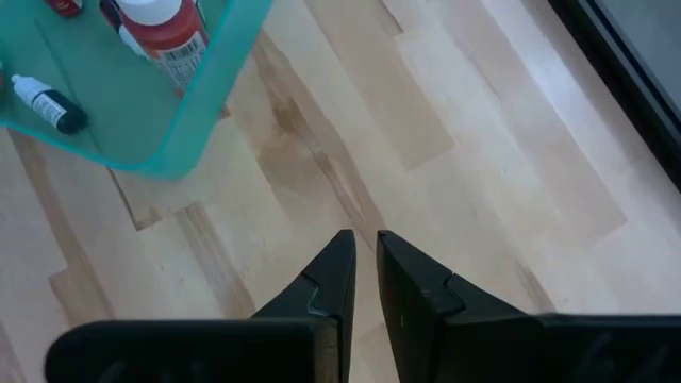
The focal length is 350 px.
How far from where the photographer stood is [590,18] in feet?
0.885

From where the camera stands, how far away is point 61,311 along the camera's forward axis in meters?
0.207

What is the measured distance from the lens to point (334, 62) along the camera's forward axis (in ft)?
0.844

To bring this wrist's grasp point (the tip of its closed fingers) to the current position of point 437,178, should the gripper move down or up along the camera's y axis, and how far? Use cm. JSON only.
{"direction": "up", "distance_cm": 2.8}

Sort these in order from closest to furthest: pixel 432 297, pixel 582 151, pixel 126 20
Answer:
pixel 432 297 → pixel 126 20 → pixel 582 151

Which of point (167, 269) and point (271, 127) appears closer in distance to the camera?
point (167, 269)

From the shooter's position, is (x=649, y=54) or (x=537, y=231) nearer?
(x=537, y=231)

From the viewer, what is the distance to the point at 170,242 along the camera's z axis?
0.222 meters

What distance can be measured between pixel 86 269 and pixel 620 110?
1.322 ft

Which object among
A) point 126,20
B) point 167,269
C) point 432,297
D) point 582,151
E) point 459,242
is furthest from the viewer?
point 582,151

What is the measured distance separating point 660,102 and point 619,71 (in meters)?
0.037

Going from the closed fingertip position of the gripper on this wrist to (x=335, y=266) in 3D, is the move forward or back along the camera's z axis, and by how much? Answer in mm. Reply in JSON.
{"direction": "back", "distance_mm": 28}

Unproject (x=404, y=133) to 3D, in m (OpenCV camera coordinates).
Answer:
(0.048, -0.042, 0.252)

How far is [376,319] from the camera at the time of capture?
0.225m

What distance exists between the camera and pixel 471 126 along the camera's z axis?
258mm

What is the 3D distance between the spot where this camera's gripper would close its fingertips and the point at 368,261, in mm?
126

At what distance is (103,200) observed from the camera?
0.222 m

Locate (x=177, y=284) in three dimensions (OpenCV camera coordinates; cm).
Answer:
(-10.2, 5.9, 21.7)

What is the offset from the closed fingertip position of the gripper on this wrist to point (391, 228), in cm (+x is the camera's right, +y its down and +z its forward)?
(2.5, 0.7, 12.9)

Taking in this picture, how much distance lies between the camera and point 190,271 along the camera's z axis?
219 millimetres

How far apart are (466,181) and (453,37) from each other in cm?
11.5

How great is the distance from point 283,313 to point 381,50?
0.797 feet

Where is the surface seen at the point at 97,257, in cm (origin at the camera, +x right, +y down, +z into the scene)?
(-15.1, 4.2, 21.5)

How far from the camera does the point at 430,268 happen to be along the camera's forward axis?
80mm

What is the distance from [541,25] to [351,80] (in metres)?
0.168

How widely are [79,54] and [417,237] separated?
0.870 feet
